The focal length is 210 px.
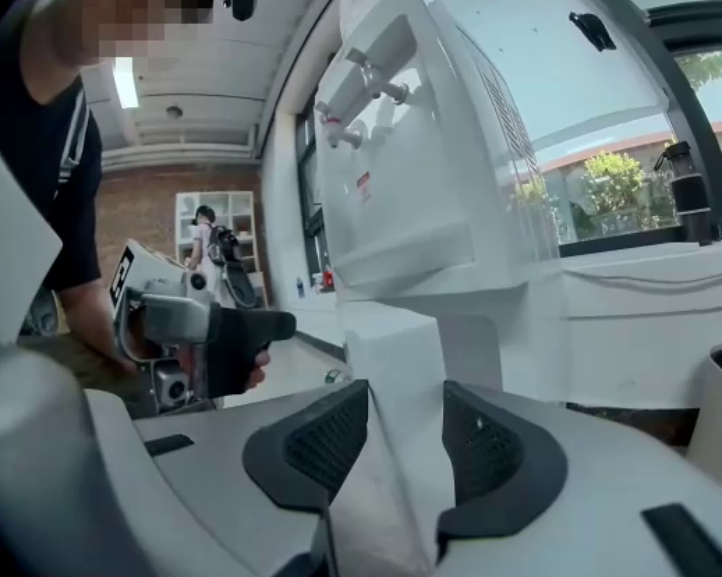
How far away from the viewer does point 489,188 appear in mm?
123

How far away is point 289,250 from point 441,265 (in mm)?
2172

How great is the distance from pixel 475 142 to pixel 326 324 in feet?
4.147

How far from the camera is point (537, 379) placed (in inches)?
5.74

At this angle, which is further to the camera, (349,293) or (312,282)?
(312,282)

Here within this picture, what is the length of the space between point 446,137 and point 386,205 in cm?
12.1

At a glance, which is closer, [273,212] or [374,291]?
[374,291]

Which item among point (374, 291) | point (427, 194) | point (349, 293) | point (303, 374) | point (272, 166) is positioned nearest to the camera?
point (427, 194)

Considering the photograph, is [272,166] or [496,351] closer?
[496,351]

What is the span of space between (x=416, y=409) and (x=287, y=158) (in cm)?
269.4

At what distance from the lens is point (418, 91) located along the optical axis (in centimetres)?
18.2

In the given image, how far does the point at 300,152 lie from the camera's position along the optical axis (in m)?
2.186

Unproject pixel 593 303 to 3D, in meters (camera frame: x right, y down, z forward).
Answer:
(0.392, 0.030, 0.229)

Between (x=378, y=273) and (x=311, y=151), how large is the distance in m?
2.336

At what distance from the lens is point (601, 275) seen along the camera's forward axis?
0.693 feet

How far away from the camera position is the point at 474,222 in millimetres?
138

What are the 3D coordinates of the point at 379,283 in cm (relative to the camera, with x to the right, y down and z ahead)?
(2.1, -0.5, 23.6)

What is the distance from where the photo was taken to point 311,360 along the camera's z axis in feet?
4.461

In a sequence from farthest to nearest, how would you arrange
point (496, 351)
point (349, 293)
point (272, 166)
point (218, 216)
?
1. point (218, 216)
2. point (272, 166)
3. point (349, 293)
4. point (496, 351)

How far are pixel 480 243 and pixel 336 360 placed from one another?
1.245 meters

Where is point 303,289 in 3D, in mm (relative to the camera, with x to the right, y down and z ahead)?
(-571, 8, 2102)

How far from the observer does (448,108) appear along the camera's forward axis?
0.442 ft

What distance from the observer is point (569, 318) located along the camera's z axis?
27.0cm
